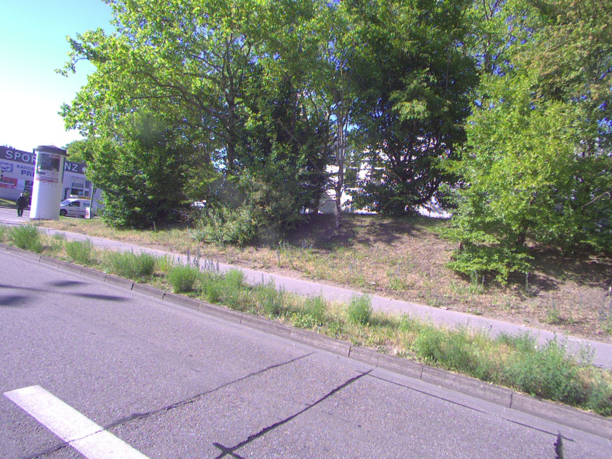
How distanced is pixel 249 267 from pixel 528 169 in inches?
313

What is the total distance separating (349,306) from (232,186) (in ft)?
28.9

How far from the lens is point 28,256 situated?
10.3 meters

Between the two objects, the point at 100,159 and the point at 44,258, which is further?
the point at 100,159

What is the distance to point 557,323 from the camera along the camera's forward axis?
7625 mm

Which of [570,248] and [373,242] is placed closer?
[570,248]

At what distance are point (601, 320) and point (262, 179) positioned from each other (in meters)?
11.0

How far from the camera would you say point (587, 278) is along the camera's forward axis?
931 cm

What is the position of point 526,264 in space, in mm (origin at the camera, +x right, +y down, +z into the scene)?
(5417, 839, 9146)

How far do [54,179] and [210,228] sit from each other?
12972 mm

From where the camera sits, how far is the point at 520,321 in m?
7.83

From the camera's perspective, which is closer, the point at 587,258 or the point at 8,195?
the point at 587,258

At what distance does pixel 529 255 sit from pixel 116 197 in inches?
644

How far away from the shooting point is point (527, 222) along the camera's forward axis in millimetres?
10316

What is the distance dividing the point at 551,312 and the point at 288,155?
12.8 meters

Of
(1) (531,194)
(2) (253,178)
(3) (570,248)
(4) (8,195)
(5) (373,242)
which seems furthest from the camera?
(4) (8,195)

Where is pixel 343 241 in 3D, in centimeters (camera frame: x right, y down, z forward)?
(133, 40, 1341)

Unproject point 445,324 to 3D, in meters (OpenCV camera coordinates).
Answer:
(2.47, 1.63, 6.60)

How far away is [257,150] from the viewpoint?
16.8 m

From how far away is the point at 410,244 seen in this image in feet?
40.9

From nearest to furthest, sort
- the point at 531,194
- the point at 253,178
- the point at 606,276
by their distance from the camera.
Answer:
the point at 531,194
the point at 606,276
the point at 253,178

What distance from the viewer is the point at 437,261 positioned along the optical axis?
11006 mm

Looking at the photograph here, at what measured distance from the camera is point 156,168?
629 inches
